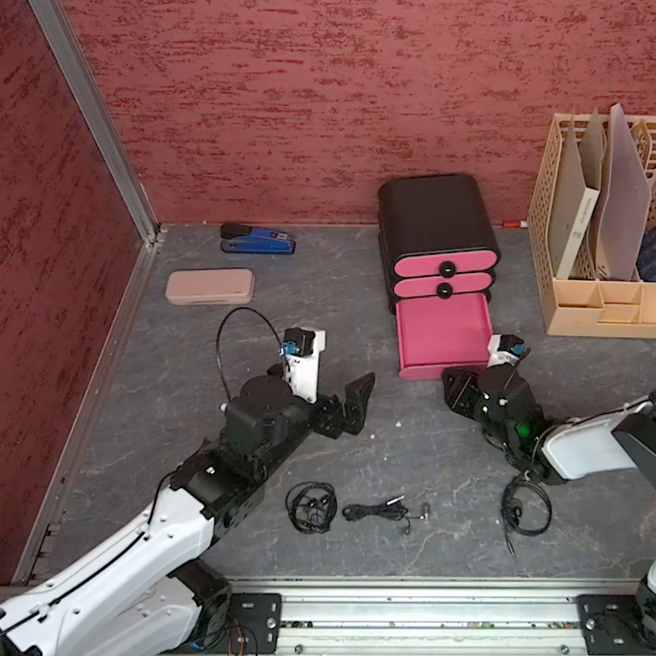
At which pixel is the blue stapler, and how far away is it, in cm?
(243, 239), 119.5 cm
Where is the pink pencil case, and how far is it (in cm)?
(183, 286), 110.4 cm
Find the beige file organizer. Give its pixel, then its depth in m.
(623, 211), 1.040 m
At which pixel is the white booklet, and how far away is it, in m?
(590, 199), 0.880 m
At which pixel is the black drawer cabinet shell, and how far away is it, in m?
(439, 213), 1.048 m
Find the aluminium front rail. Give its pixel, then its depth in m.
(509, 627), 0.768 m
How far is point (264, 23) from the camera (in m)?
0.912
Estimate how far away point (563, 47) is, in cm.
94.5
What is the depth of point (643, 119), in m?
1.050
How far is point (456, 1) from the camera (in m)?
0.881
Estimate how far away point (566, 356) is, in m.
1.047
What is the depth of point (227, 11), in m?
0.896
